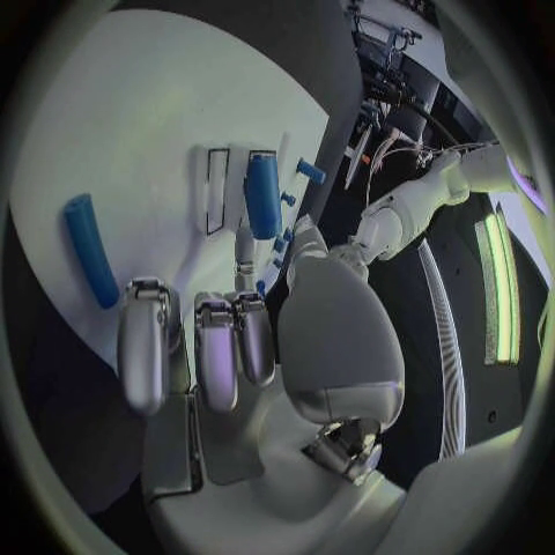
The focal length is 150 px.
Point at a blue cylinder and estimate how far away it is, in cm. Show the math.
Location: (263, 194)
Edge pixels: (245, 196), (280, 194)
Apparent span = √((280 − 245)² + (196 − 194)²) = 35 px
Actual span ≈ 3.1 cm
Depth = focal length × actual span / apparent span = 150 × 3.1 / 35 = 13.3 cm
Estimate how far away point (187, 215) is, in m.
0.107
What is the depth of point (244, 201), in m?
0.136
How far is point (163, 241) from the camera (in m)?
0.096
